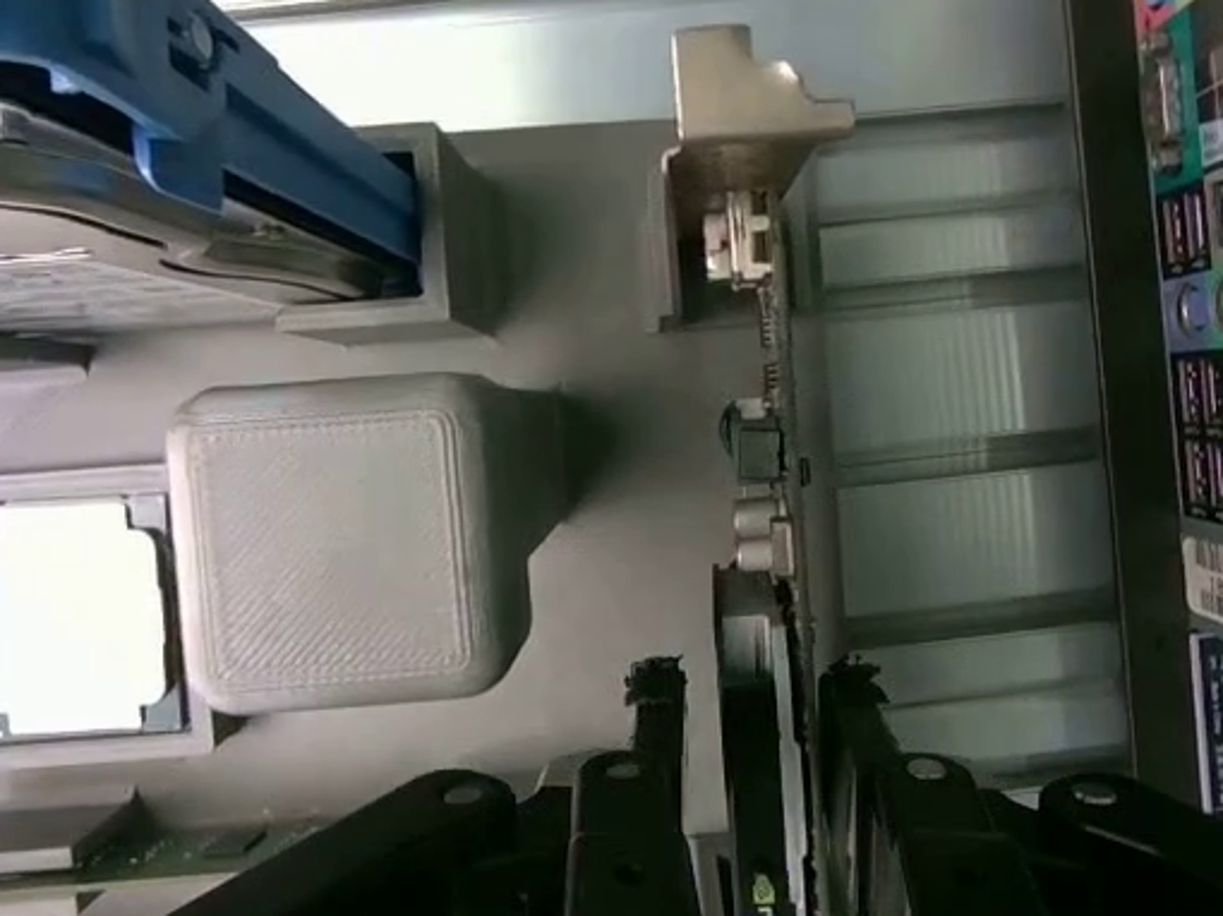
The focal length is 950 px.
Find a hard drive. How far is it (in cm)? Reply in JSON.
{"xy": [173, 97], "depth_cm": 8.9}
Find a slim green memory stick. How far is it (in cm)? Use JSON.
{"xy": [128, 859], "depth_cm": 20.1}
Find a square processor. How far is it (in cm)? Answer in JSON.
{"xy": [63, 615], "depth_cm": 20.3}
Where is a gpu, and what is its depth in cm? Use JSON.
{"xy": [770, 600], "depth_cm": 14.9}
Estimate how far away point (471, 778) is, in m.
0.104
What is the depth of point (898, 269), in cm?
22.7
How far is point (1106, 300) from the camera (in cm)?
21.1
